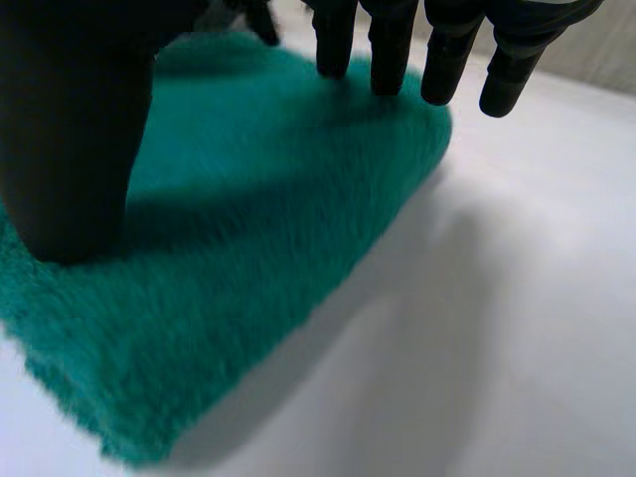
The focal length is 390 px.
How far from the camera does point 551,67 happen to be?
552 mm

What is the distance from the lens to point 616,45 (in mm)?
493

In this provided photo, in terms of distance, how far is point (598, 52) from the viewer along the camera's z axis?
50.9 cm

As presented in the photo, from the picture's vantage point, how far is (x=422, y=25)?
66.7 centimetres

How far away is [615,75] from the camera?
503 mm

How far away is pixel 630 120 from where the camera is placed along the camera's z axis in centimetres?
42.2

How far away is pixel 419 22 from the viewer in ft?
2.197

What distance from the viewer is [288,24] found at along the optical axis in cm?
71.8
